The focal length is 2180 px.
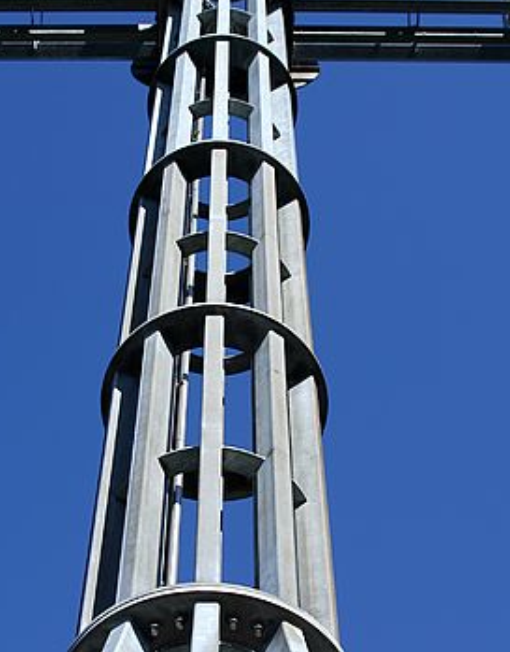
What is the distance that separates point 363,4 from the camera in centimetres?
1876

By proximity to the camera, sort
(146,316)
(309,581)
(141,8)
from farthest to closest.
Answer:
(141,8)
(146,316)
(309,581)

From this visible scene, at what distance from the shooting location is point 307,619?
30.3 feet

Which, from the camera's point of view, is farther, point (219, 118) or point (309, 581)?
point (219, 118)

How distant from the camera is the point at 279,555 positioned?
32.2ft

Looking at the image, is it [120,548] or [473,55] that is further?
[473,55]

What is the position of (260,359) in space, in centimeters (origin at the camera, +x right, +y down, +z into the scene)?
(3, 18, 1144)

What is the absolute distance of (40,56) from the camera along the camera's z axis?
19.1m

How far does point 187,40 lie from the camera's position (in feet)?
52.0

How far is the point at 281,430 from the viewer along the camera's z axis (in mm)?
10729

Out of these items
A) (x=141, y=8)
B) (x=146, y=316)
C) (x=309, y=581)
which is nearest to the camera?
(x=309, y=581)

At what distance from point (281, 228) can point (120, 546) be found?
124 inches

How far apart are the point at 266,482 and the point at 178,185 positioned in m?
3.40

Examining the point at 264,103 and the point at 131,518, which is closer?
the point at 131,518

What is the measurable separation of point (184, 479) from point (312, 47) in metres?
8.54

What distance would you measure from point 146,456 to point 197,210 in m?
3.51

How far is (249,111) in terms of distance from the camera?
14.8 meters

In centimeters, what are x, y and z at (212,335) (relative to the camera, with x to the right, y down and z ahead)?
(-22, 5, 1133)

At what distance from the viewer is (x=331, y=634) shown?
967 centimetres

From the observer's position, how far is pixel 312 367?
11.7 metres

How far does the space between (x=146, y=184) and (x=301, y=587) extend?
4.37 m

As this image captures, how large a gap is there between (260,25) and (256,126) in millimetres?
2276

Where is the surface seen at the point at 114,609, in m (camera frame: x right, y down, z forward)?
(-0.58, 1.18, 9.06)
